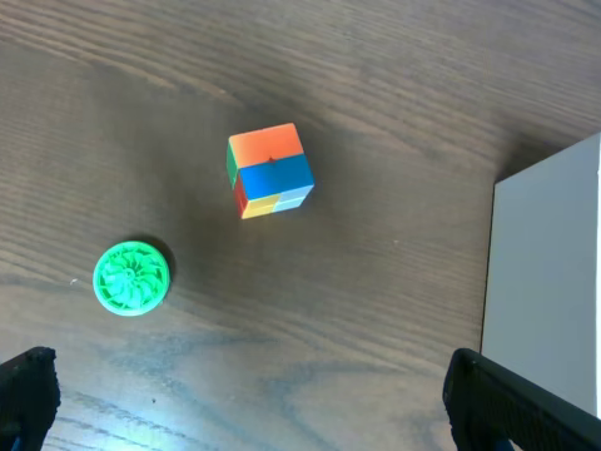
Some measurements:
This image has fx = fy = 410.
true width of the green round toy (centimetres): 5.1
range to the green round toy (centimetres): 28.0
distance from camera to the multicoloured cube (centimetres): 28.0
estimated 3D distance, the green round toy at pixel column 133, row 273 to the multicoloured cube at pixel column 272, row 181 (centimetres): 11.5
